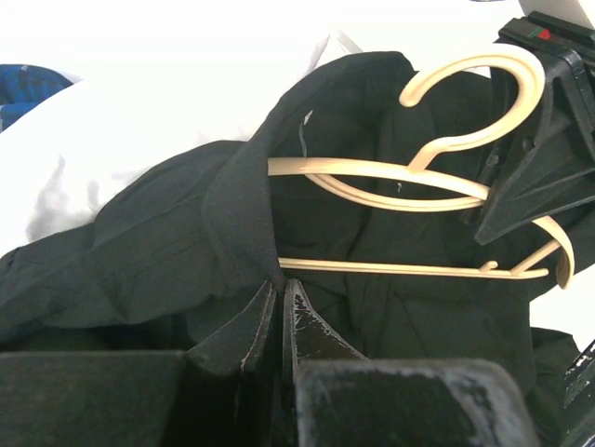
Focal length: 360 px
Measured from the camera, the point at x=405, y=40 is 34 cm away.
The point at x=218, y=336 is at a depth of 9 cm.
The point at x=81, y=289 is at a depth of 21 cm.
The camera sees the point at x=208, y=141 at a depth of 25 cm.
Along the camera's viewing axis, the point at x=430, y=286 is 29 cm out.
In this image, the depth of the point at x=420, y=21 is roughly 35 cm.
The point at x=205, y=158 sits 24 cm from the camera.
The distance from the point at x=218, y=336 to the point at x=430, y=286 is 24 cm.
